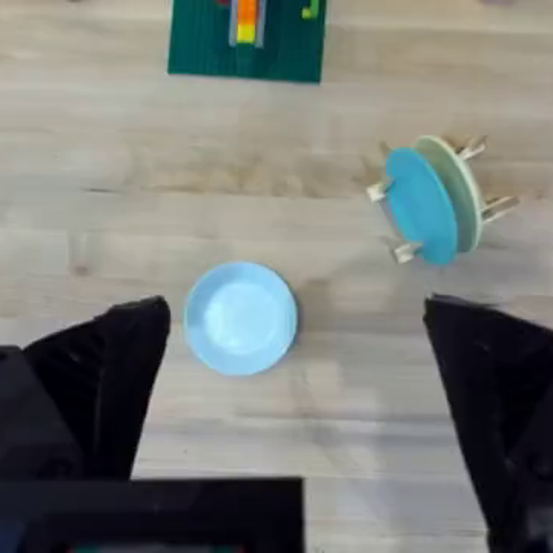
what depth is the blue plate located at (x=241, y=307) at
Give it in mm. about 569 millimetres
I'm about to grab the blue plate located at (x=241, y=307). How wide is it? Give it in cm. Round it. about 11 centimetres
